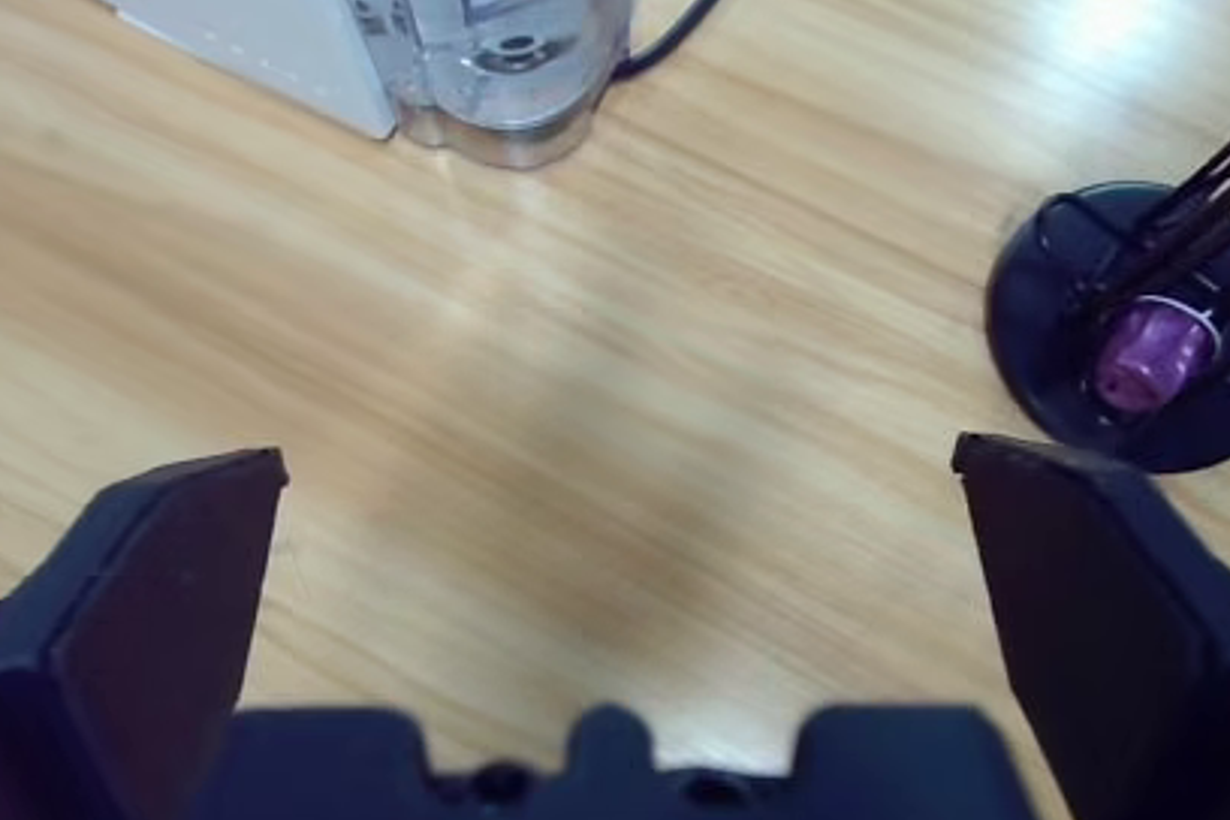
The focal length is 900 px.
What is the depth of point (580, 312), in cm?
33.4
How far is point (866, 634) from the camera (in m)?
0.310
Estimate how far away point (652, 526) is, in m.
0.318
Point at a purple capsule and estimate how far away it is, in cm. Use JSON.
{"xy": [1162, 342], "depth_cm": 28.3}
